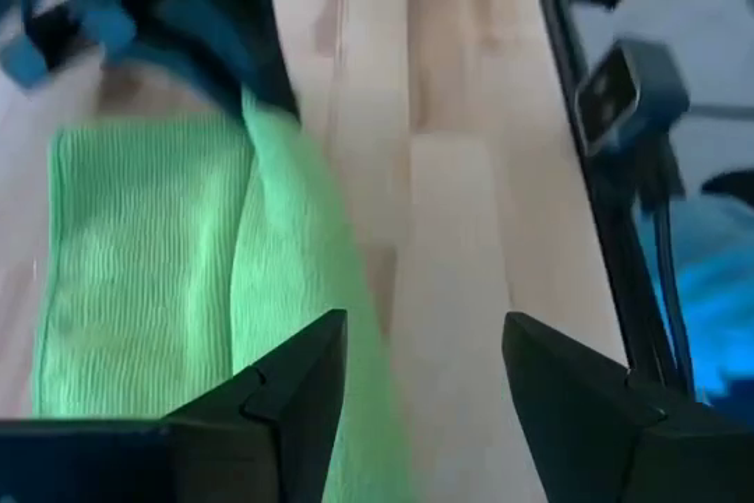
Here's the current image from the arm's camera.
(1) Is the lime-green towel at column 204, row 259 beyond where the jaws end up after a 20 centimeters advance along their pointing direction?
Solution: No
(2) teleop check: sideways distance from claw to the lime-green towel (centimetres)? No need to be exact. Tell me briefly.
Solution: I'd say 9 centimeters left.
